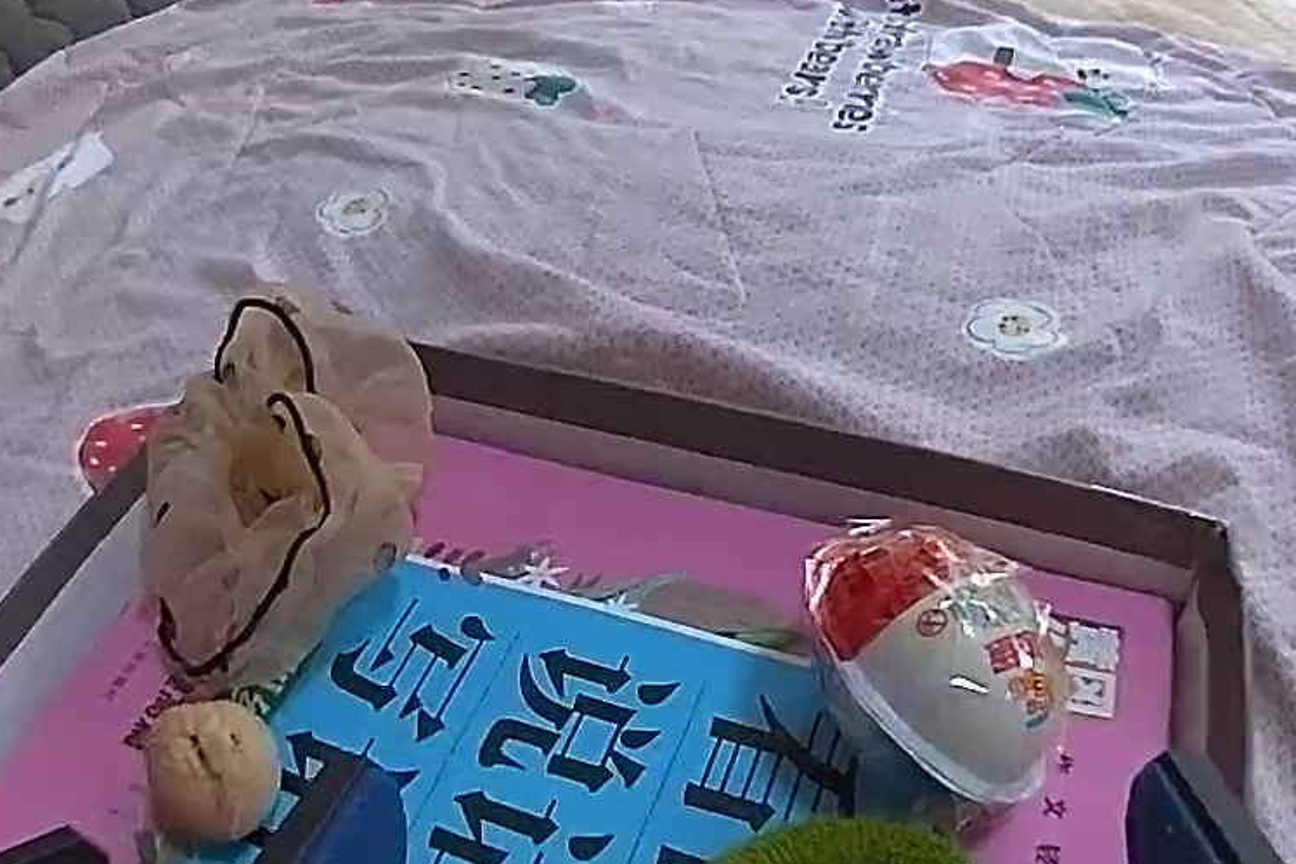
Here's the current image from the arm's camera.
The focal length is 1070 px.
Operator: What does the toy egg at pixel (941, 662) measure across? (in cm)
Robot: 6.2
